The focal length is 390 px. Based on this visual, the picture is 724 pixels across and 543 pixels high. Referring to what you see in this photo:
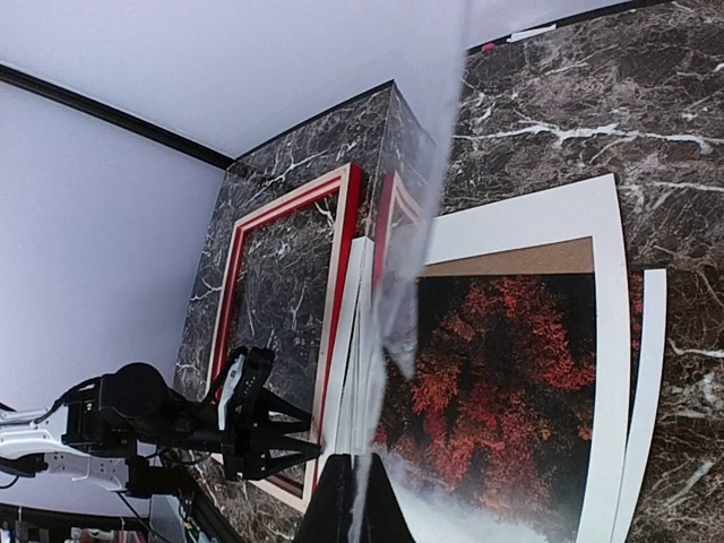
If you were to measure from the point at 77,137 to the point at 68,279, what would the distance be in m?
0.339

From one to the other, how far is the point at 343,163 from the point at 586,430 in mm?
452

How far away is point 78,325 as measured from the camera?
73.6cm

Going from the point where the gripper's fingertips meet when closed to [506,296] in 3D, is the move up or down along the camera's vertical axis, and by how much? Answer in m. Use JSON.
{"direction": "up", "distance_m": 0.032}

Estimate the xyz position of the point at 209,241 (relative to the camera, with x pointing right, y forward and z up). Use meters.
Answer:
(-0.338, 0.881, 0.074)

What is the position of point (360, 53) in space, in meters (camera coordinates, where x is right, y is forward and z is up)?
(0.012, 0.492, 0.311)

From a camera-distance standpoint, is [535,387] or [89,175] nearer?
[535,387]

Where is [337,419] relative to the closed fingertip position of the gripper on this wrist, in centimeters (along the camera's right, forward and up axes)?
(-1.6, 31.0, -10.8)

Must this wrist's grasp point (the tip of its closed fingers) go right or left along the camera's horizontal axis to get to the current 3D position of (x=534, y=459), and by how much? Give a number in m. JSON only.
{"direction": "right", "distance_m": 0.135}

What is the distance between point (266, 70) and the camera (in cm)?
57.2

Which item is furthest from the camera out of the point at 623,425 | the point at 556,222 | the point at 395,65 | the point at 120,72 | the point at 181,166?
the point at 181,166

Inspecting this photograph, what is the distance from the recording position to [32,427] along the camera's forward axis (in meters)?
0.330

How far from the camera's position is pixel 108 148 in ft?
2.569

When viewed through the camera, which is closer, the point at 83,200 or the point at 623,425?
the point at 623,425

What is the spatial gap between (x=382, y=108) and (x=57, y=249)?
0.762 metres

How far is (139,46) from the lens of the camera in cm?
53.2

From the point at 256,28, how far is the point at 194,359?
65.2 cm

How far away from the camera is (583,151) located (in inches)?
11.02

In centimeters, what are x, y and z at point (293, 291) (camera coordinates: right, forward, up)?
(-8.3, 54.6, -2.7)

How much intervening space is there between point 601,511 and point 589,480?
0.026 m

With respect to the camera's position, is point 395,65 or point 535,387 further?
point 395,65

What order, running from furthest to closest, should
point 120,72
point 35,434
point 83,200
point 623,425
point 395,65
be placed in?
1. point 83,200
2. point 120,72
3. point 395,65
4. point 35,434
5. point 623,425

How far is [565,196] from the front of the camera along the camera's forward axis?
28.3 centimetres

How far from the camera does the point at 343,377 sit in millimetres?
419

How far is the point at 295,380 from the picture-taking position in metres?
0.488

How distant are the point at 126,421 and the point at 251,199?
526 mm

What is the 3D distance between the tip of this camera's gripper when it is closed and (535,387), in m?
0.220
